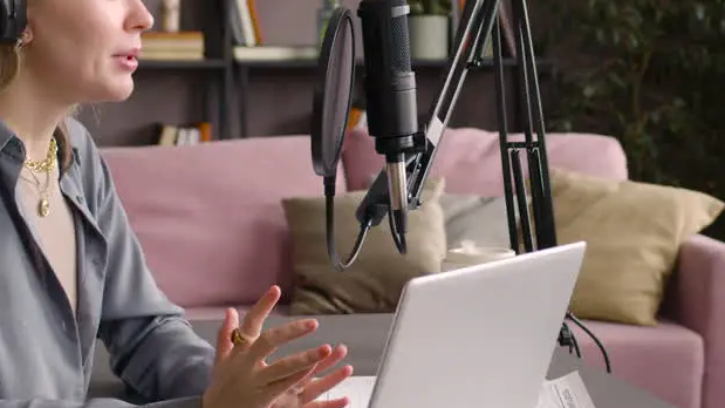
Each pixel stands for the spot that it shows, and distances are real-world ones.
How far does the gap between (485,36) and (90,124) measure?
3780 millimetres

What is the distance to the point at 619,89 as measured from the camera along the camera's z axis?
573 centimetres

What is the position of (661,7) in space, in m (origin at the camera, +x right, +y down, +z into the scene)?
(1.00, -0.66, 5.68)

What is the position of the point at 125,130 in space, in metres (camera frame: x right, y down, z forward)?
(-0.80, -0.25, 5.86)

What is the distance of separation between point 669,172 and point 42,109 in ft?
14.4

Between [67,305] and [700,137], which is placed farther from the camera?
[700,137]

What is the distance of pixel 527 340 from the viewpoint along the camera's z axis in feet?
5.52

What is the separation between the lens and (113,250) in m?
2.05

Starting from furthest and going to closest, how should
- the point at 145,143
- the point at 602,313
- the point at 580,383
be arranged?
the point at 145,143 > the point at 602,313 > the point at 580,383

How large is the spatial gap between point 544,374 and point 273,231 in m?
2.51

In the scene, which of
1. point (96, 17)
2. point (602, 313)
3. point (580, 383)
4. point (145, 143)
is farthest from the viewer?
point (145, 143)

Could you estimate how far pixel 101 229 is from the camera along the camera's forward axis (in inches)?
77.9

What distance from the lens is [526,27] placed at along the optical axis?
211 centimetres

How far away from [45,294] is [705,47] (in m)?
4.41

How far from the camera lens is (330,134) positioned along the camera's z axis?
152cm

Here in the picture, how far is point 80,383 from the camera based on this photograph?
1845 millimetres

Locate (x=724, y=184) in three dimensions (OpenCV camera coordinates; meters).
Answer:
(1.27, -0.07, 5.97)

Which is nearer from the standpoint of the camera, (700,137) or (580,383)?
(580,383)

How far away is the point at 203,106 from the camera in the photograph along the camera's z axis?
19.3 feet

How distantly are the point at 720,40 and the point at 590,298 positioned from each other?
2.25 meters

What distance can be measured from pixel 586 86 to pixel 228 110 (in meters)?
1.18

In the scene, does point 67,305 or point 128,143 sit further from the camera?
point 128,143

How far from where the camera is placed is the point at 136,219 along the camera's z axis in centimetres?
417
